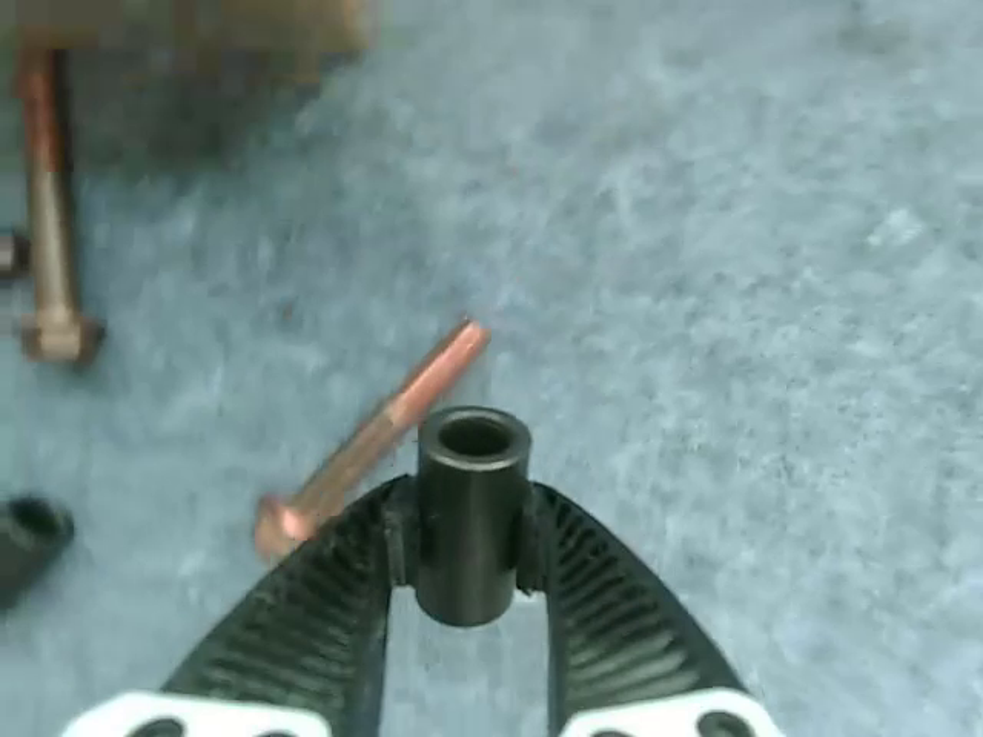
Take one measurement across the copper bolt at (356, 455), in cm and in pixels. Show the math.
Real size ≈ 7.4 cm
Endpoints: (255, 546), (489, 338)
Size in pixels = √((489 - 255)² + (546 - 338)²) = 313 px
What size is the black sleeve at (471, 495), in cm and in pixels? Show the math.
Real size ≈ 3.7 cm
Endpoints: (458, 625), (481, 407)
Size in pixels = √((481 - 458)² + (625 - 407)²) = 219 px
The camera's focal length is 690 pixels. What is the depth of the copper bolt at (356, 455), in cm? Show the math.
Distance = focal length × real size / size in pixels = 690 × 7.4 / 313 = 16.3 cm
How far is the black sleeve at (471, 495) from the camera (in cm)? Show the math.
Distance = focal length × real size / size in pixels = 690 × 3.7 / 219 = 11.7 cm
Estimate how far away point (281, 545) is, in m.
0.165
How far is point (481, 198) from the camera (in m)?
0.169
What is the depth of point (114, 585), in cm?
18.4
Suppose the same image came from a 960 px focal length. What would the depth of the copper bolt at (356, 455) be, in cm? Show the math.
Distance = focal length × real size / size in pixels = 960 × 7.4 / 313 = 22.7 cm
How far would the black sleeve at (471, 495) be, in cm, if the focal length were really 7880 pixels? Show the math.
Distance = focal length × real size / size in pixels = 7880 × 3.7 / 219 = 133.1 cm
